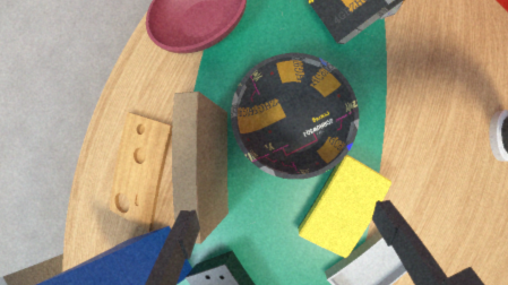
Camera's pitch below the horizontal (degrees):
82
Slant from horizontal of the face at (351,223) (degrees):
0
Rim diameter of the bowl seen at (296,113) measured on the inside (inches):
5
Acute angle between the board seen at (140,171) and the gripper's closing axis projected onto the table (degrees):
73
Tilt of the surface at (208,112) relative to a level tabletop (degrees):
90
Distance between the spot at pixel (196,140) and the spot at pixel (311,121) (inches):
5
